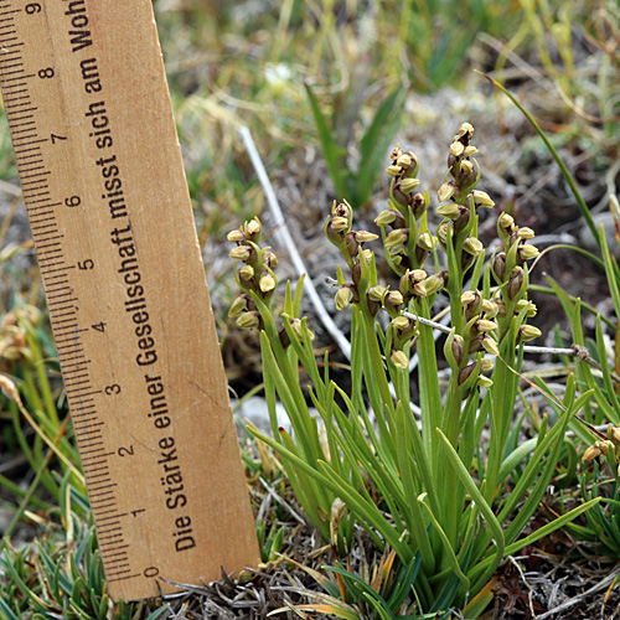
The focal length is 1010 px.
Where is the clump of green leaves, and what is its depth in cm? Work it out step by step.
Location: (388, 439)
Opposite edges: (392, 153), (448, 606)
Size in pixels = sqrt((448 - 392)**2 + (606 - 153)**2) = 456 px
Real size ~ 7.2 cm
Depth = focal length * real size / size in pixels = 1010 * 7.2 / 456 = 15.9 cm
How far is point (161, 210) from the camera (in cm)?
16.7
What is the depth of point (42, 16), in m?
0.160
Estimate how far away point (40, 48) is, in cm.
16.1
